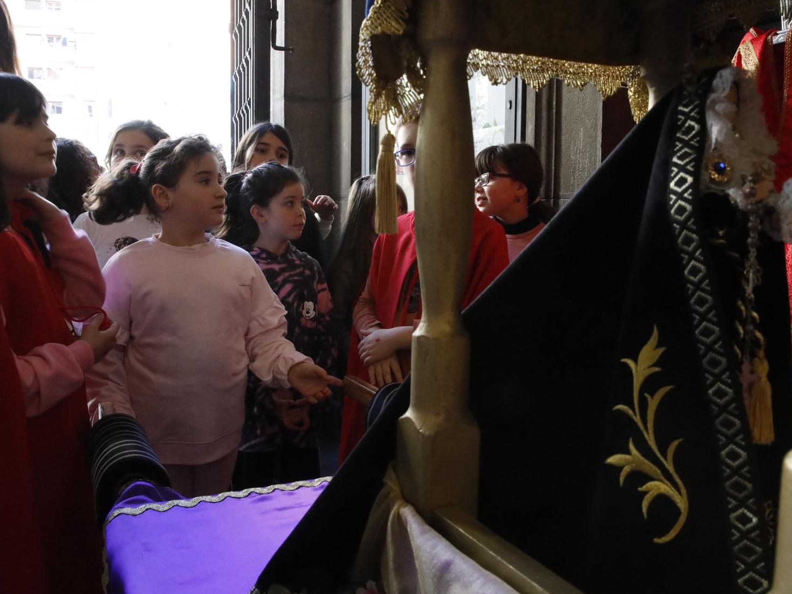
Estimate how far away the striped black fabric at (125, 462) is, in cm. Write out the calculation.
Endpoints: (124, 414), (164, 487)
Physical size ~ 14.2 cm
Size in the image = sqrt((164 - 124)**2 + (487 - 414)**2) = 83 px
Focal length ~ 760 px
Distance = focal length * physical size / size in the image = 760 * 14.2 / 83 = 130.0 cm
